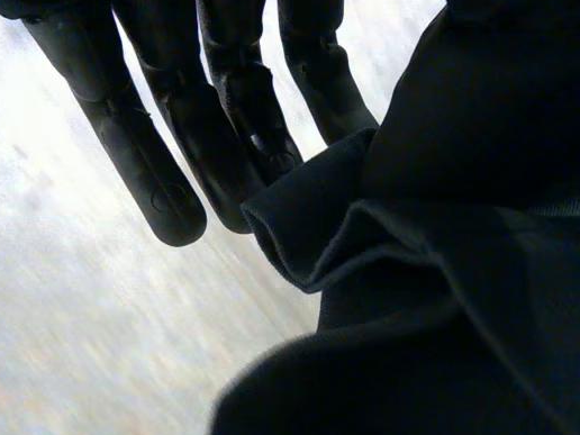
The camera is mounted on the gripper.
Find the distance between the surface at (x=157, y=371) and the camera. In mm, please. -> Close to 595 millimeters.
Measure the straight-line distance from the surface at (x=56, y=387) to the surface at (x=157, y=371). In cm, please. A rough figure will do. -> roughly 13 centimeters
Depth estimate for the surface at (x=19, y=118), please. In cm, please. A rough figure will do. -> I'd estimate 67 centimeters.
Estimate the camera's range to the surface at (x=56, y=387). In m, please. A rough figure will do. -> The camera is 0.56 meters from the surface at (x=56, y=387).
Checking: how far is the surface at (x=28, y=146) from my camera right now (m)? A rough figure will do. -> The camera is 0.66 meters from the surface at (x=28, y=146).
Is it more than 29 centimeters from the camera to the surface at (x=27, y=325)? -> yes
